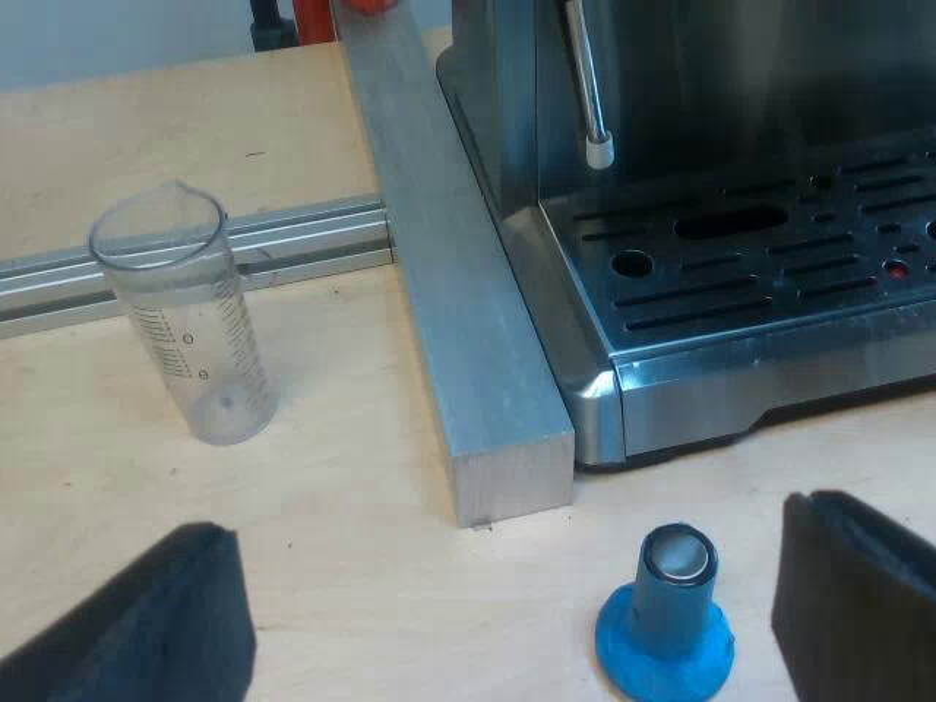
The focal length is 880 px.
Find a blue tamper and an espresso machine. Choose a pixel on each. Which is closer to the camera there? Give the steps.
Blue tamper: at (664, 642), depth ≈ 30.6 cm
Espresso machine: at (707, 174), depth ≈ 44.8 cm
Comparison: 30.6 < 44.8
Answer: blue tamper
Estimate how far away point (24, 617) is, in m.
0.36
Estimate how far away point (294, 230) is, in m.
0.49
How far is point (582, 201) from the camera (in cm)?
43.8
